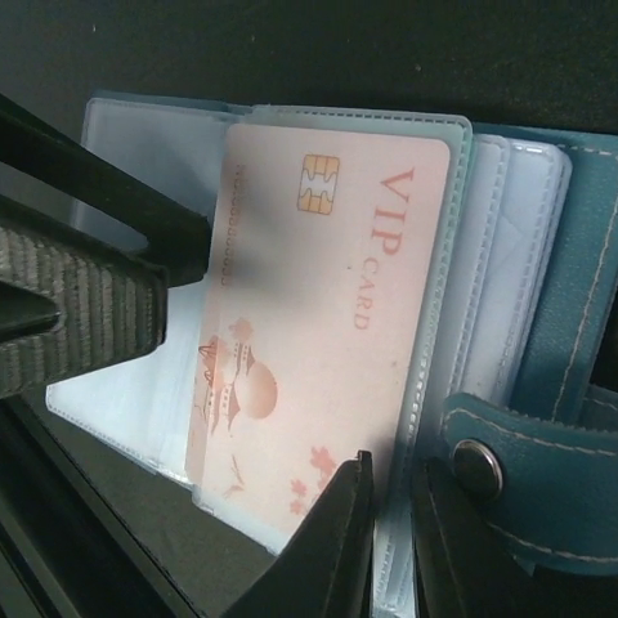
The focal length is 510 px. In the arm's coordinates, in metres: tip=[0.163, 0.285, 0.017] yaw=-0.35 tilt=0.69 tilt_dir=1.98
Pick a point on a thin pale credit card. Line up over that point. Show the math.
Thin pale credit card: at (327, 215)
Where the gripper would land: (393, 485)
Offset right in the picture ≈ -0.011 m
Offset up in the picture ≈ 0.051 m
Picture right, in the arm's axes = (cos(yaw), sin(yaw)) = (cos(-0.35), sin(-0.35)) = (0.939, -0.343)
Picture up, in the arm's axes = (-sin(yaw), cos(yaw)) = (0.343, 0.939)
Move = offset right * picture right + offset up * picture up = -0.011 * (0.939, -0.343) + 0.051 * (0.343, 0.939) = (0.007, 0.052) m
Goal = tip + move = (0.163, 0.285) + (0.007, 0.052) = (0.170, 0.337) m
Distance to move = sqrt(0.007^2 + 0.052^2) = 0.052 m
Lined up already (within 0.02 m)? 0.052 >= 0.02, so no
